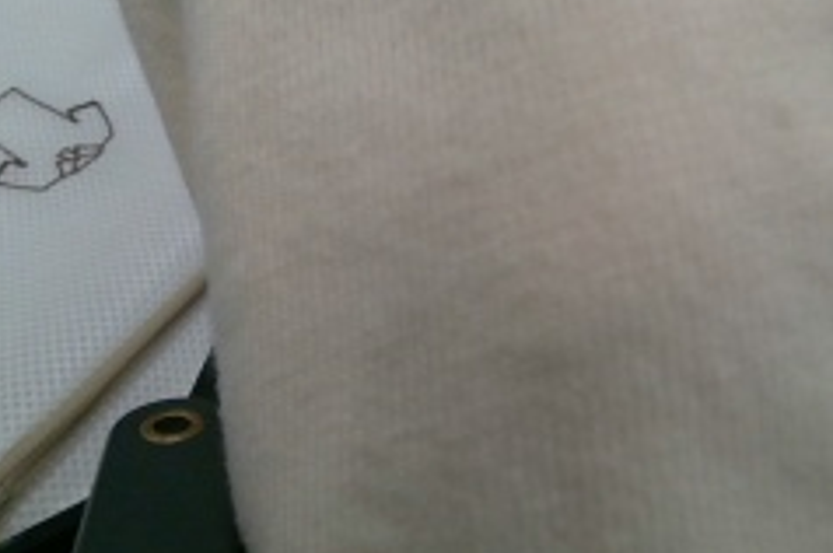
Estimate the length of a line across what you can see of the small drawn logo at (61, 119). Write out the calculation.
True size ≈ 4.8 cm
Edges: (4, 154), (94, 100)
Apparent size = √((94 - 4)² + (154 - 100)²) = 105 px
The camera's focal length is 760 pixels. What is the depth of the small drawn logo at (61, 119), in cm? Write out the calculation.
Depth = focal length · true size / apparent size = 760 · 4.8 / 105 = 34.7 cm
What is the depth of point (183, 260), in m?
0.307
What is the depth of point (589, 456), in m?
0.057
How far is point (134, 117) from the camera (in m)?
0.352
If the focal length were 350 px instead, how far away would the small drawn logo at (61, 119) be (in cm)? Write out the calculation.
Depth = focal length · true size / apparent size = 350 · 4.8 / 105 = 16.0 cm
